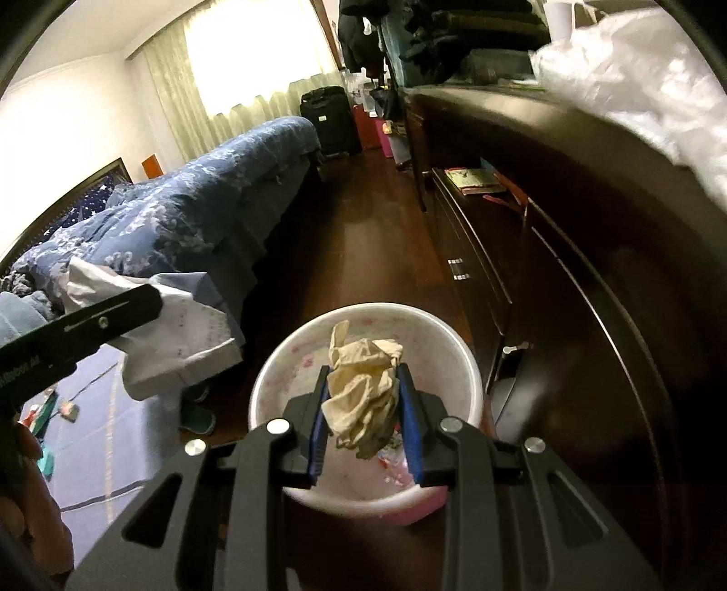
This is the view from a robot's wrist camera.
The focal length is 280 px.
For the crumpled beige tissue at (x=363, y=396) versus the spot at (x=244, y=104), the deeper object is the spot at (x=244, y=104).
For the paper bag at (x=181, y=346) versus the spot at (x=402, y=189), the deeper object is the spot at (x=402, y=189).
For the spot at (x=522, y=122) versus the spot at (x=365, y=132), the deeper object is the spot at (x=365, y=132).
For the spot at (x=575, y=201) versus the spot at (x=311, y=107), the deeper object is the spot at (x=311, y=107).
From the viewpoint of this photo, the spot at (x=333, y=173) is 217 centimeters away.
